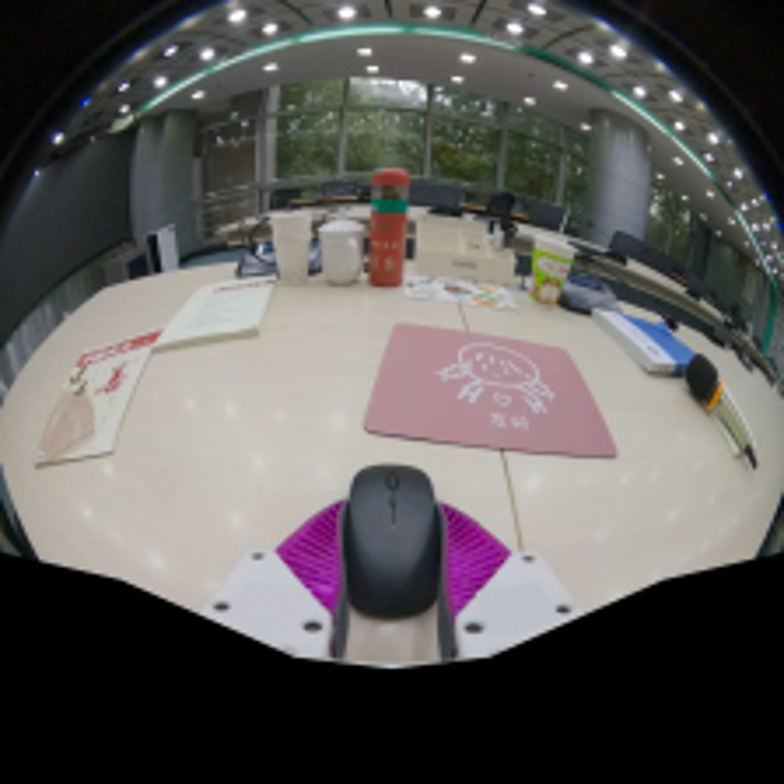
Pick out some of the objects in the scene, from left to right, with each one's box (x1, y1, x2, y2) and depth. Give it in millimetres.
white notebook: [154, 276, 276, 350]; 433 mm
white ceramic mug: [318, 220, 368, 284]; 484 mm
pink mouse pad: [364, 326, 616, 458]; 317 mm
red bottle: [371, 168, 410, 287]; 436 mm
colorful sticker sheet: [406, 276, 518, 312]; 545 mm

